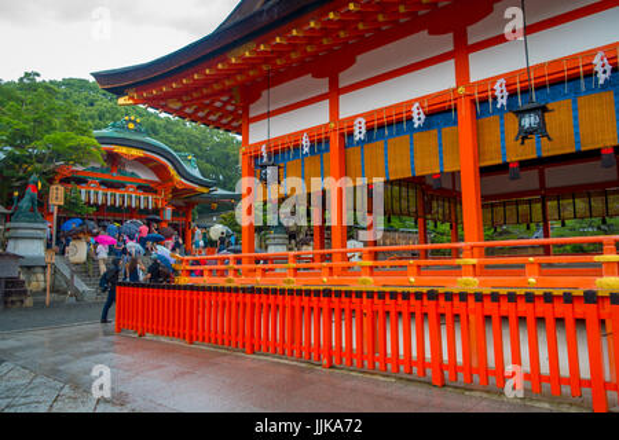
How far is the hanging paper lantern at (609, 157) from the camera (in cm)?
549.6
